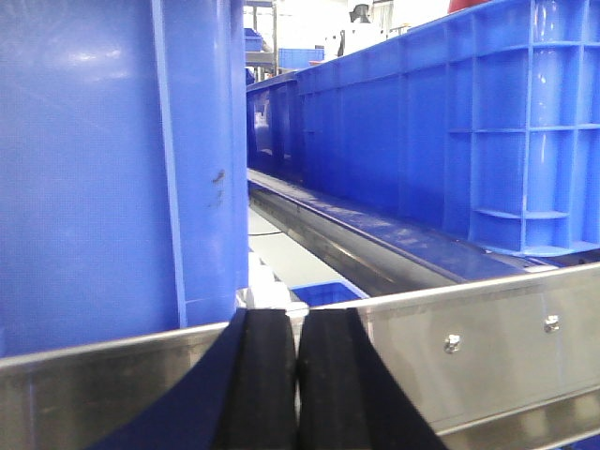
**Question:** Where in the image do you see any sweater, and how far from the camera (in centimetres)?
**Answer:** Not visible

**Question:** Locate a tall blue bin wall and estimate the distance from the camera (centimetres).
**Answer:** 103,159, 17.4 centimetres

